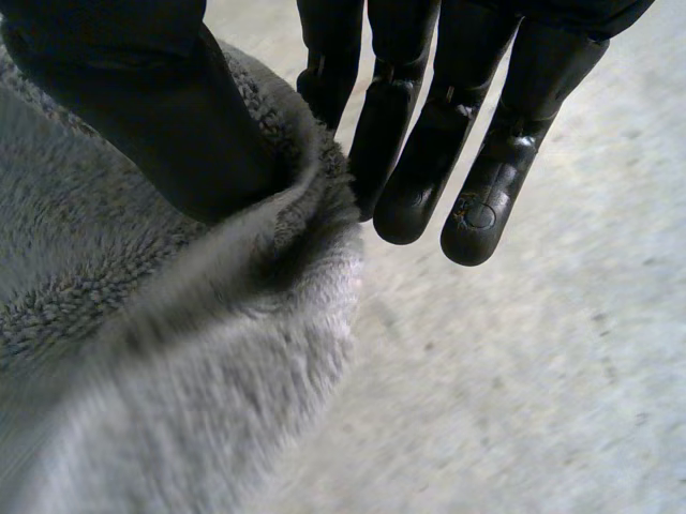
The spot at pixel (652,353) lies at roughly 61.3 centimetres from the camera.
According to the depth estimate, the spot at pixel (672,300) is 63.2 centimetres from the camera.
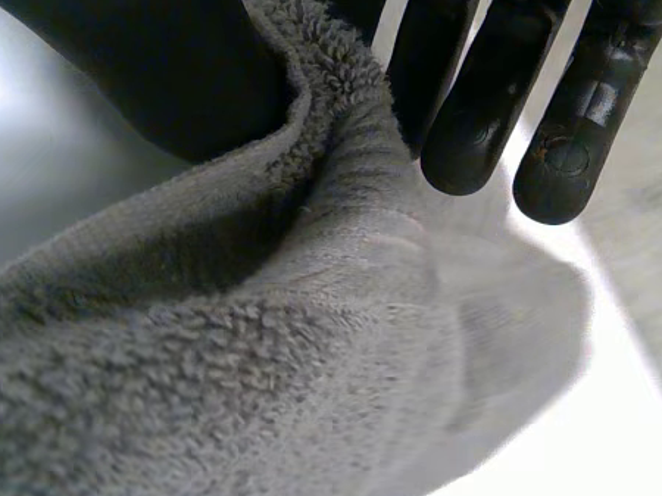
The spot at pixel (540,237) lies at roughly 43.0 centimetres from the camera.
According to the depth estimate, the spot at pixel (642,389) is 45.8 centimetres from the camera.
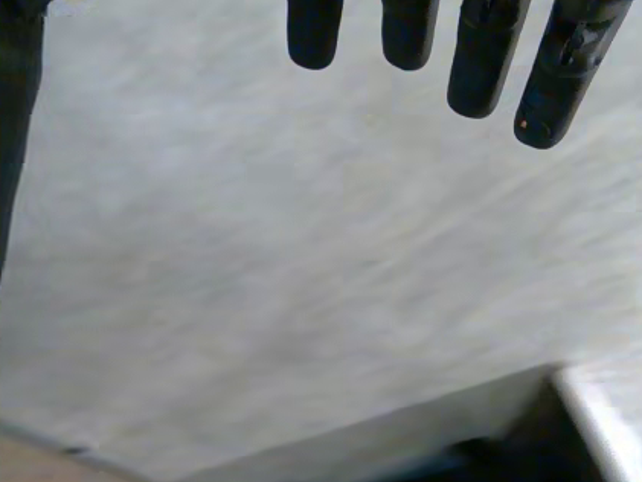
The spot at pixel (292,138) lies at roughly 68.5 centimetres from the camera.
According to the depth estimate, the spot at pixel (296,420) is 110.2 centimetres from the camera.
